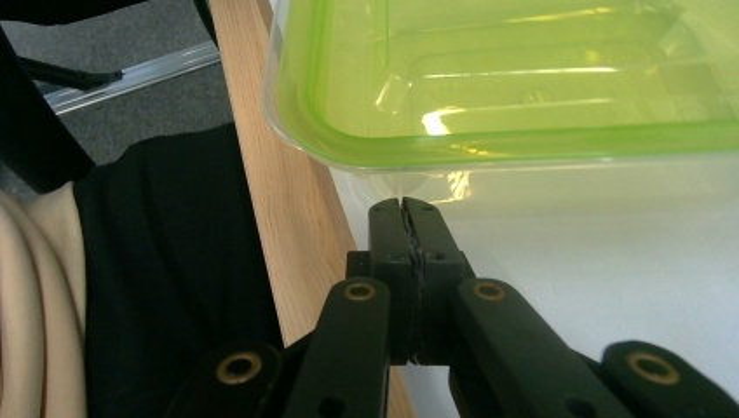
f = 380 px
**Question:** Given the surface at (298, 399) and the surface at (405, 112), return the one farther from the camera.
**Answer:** I'd go with the surface at (405, 112).

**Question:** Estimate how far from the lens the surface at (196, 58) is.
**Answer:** About 41.4 inches from the camera.

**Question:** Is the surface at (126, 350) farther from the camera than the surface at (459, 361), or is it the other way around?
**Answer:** It's the surface at (126, 350).

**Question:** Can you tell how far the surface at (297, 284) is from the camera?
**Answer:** 5.4 inches, roughly.

